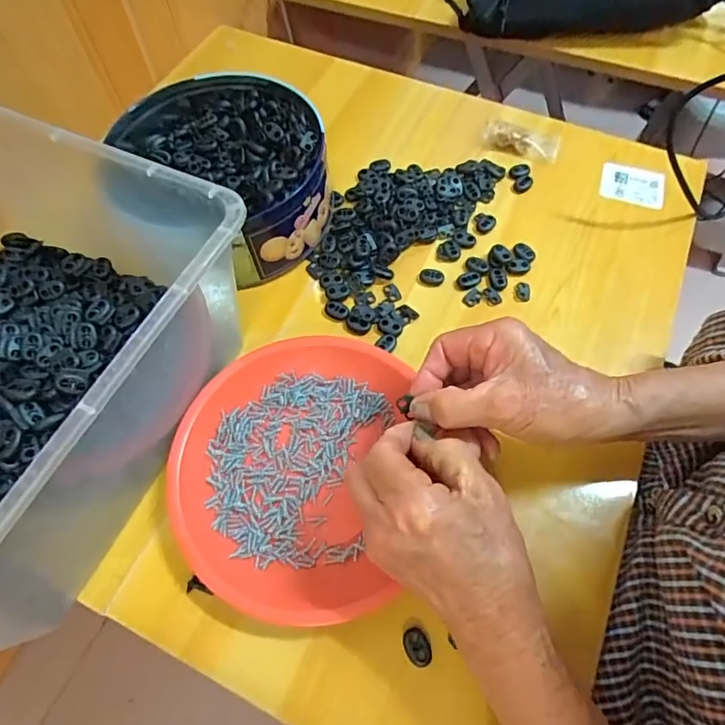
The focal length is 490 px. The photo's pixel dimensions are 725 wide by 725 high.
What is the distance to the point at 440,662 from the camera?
30.9cm

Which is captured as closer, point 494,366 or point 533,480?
point 494,366

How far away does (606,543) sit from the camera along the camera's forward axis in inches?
13.59

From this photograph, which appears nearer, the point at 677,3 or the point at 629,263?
the point at 629,263

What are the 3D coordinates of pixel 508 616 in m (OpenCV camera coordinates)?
(0.070, 0.122, 0.238)

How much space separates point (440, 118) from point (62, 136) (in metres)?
0.375

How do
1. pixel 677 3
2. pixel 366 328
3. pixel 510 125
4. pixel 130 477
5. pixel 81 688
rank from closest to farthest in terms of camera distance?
1. pixel 130 477
2. pixel 366 328
3. pixel 510 125
4. pixel 677 3
5. pixel 81 688

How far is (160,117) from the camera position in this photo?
0.490 m

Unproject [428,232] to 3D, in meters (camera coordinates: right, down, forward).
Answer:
(0.061, -0.120, 0.457)

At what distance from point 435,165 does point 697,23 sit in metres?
0.410

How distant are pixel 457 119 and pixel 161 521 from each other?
484 millimetres

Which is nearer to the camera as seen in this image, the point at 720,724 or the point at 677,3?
the point at 720,724

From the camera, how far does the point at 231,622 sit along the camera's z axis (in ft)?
1.050

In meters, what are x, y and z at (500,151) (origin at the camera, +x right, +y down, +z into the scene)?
(0.143, -0.218, 0.509)

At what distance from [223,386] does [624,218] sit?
40.2 centimetres

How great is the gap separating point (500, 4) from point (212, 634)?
686mm

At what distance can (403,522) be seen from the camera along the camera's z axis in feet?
0.794

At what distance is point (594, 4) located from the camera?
1.943ft

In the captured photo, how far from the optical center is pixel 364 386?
385 mm

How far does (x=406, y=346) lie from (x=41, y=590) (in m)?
0.302

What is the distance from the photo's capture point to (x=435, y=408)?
300 mm

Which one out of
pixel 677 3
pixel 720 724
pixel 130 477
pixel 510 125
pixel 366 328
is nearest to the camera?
pixel 720 724

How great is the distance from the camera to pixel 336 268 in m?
0.444
